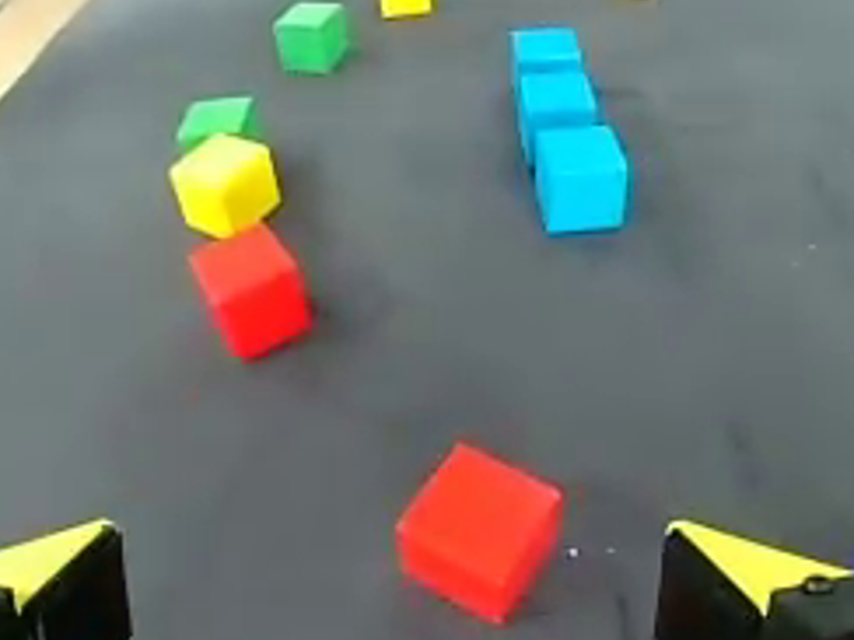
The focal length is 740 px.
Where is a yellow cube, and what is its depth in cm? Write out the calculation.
Pixel: (229, 180)
Edges: (181, 200), (274, 169)
Apparent size = sqrt((274 - 181)**2 + (200 - 169)**2) = 98 px
Real size ~ 4.0 cm
Depth = focal length * real size / apparent size = 740 * 4.0 / 98 = 30.2 cm
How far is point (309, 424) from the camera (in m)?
0.230
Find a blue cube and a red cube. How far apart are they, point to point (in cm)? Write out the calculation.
Blue cube: at (579, 159), depth ~ 27.1 cm
Red cube: at (250, 281), depth ~ 23.7 cm
Difference in the image plane ~ 12.4 cm
Depth difference = 27.1 - 23.7 = 3.4 cm
Total distance = sqrt(difference in the image plane**2 + depth difference**2) = sqrt(12.4**2 + 3.4**2) = 12.9 cm
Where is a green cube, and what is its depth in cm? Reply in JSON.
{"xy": [313, 29], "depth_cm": 38.1}
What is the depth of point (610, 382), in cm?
23.1
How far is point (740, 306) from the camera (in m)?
0.249
